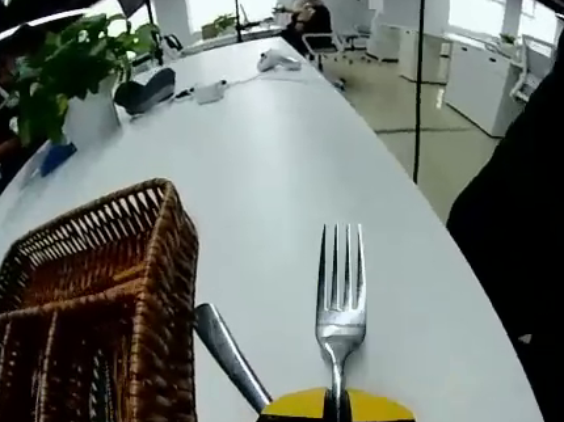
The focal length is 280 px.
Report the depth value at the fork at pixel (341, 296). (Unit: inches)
~5.1 in
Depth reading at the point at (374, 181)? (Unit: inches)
~9.4 in
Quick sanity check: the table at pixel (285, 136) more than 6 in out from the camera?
yes
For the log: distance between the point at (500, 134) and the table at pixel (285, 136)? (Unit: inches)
~89.8 in
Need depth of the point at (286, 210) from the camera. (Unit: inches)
~8.9 in
